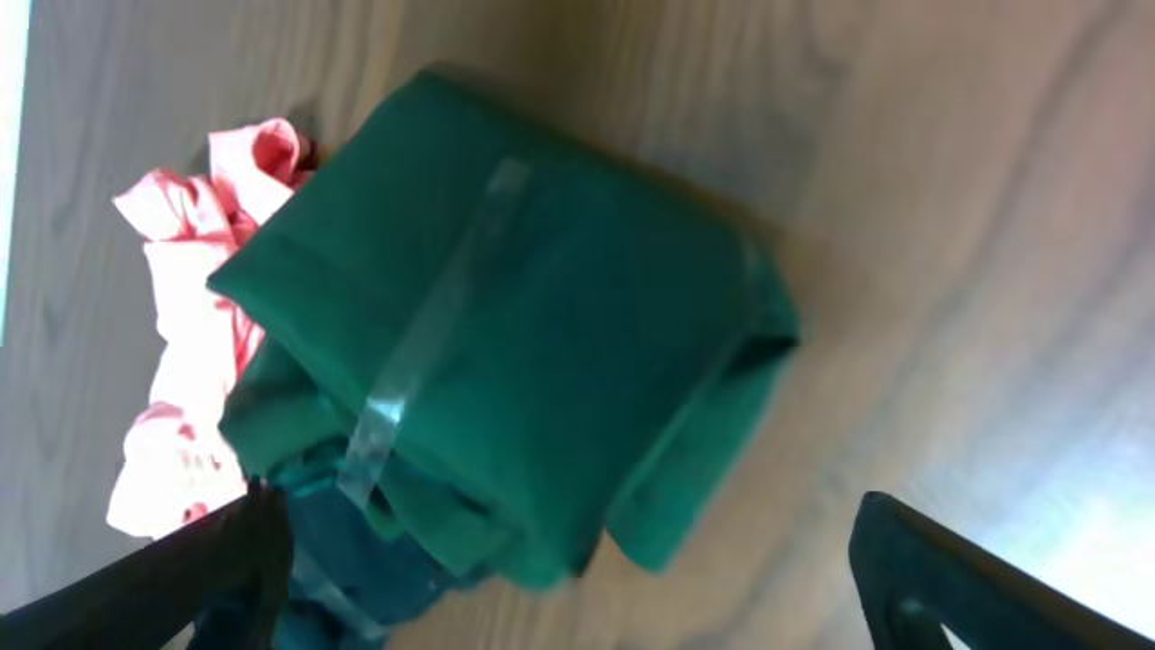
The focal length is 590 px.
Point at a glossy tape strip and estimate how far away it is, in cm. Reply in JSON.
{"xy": [425, 325], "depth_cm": 17.4}
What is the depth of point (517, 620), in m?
0.242
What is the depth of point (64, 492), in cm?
43.0
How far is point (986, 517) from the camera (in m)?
0.162
